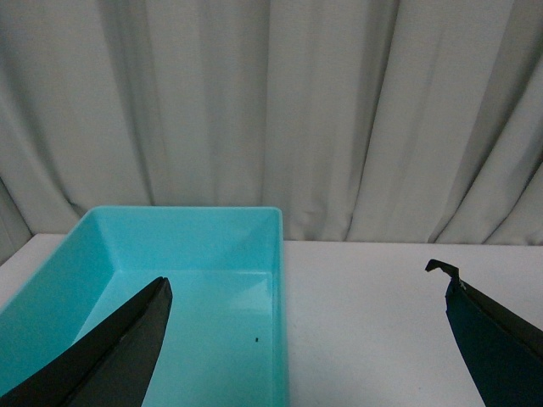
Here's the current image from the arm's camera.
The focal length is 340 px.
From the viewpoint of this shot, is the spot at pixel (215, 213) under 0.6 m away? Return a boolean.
true
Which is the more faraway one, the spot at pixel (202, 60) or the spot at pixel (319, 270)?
It would be the spot at pixel (319, 270).
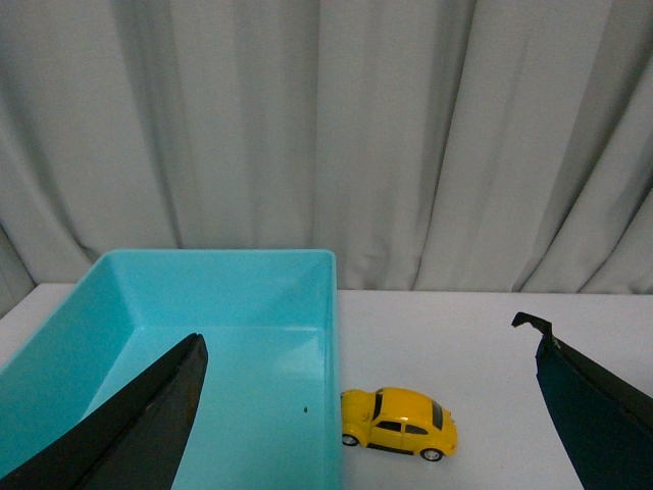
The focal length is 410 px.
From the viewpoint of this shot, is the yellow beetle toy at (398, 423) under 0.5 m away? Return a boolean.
true
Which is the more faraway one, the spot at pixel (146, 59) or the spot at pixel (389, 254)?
It would be the spot at pixel (389, 254).
